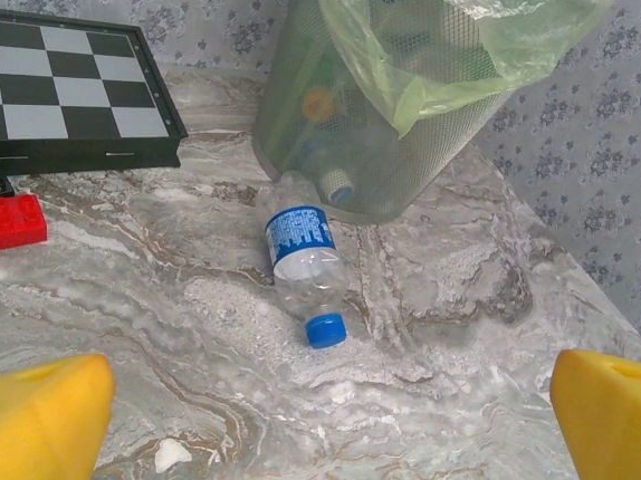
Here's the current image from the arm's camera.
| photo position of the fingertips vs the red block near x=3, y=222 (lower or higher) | lower |
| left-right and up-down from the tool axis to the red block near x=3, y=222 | 22 cm to the left, 6 cm down |
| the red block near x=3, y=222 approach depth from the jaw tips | 20 cm |
